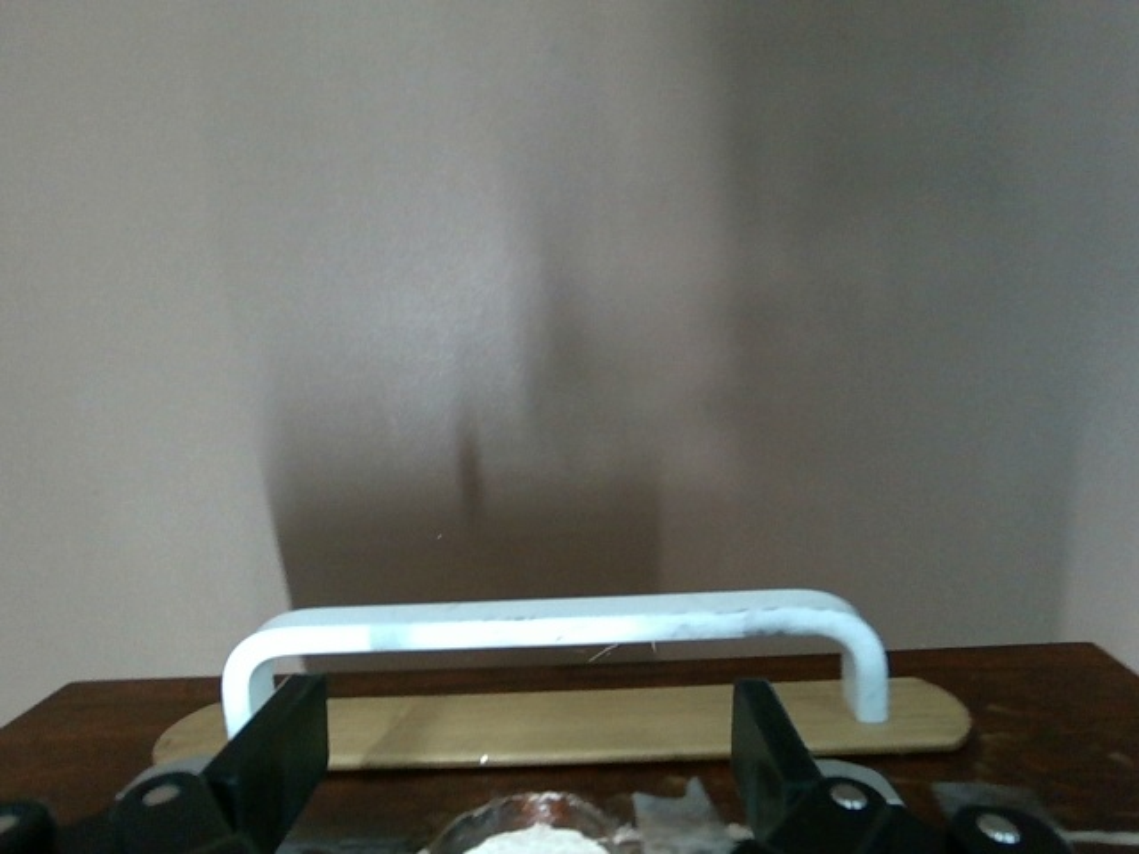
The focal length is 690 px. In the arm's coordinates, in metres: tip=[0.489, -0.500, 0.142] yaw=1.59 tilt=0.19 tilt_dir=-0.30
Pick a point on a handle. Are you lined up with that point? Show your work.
Handle: at (552, 627)
Going straight down, the gripper lands at: (571, 484)
Offset right in the picture: about 0.004 m
Offset up in the picture: about 0.014 m (measured in the arm's xy plane; from this camera angle, the point appears below the landing spot)
Picture right, in the arm's axes = (cos(yaw), sin(yaw)) = (cos(1.59), sin(1.59)) = (-0.019, 1.000)
Picture up, in the arm's axes = (-sin(yaw), cos(yaw)) = (-1.000, -0.019)
Move = offset right * picture right + offset up * picture up = 0.004 * (-0.019, 1.000) + 0.014 * (-1.000, -0.019) = (-0.014, 0.004) m
Goal = tip + move = (0.489, -0.500) + (-0.014, 0.004) = (0.475, -0.496) m
Length of the move = sqrt((-0.014)^2 + 0.004^2) = 0.015 m
Lined up (within 0.02 m)? 0.015 < 0.02, so yes
